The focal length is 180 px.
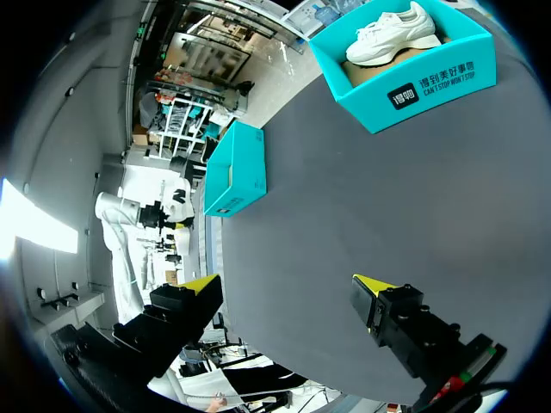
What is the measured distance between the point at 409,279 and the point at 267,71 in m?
3.572

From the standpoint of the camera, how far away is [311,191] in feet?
1.578

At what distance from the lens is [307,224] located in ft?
1.577

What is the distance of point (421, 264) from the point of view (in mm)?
248

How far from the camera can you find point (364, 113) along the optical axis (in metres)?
0.281

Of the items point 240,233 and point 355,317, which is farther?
point 240,233

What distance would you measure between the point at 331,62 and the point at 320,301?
636mm

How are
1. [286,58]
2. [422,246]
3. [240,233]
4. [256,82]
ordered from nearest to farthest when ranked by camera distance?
1. [422,246]
2. [240,233]
3. [286,58]
4. [256,82]

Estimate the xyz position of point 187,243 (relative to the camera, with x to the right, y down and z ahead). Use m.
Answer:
(-1.199, 0.382, 1.914)

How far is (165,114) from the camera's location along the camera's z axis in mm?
2636

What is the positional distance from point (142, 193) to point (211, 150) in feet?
11.145

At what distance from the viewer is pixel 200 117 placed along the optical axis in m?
3.004

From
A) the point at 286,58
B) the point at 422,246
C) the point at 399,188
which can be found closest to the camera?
the point at 422,246

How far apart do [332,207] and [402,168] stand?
188 mm

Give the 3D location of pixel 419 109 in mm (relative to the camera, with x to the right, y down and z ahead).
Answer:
(261, -202, 242)

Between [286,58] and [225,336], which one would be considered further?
[286,58]

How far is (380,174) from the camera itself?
33.0 cm

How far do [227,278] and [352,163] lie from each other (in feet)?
2.716

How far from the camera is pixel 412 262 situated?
0.860 ft

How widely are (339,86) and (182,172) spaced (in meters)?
4.073

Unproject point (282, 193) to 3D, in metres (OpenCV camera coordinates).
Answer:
(-0.014, -0.060, 0.575)

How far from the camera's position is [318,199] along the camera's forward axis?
0.458 meters

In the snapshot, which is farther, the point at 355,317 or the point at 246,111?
the point at 246,111
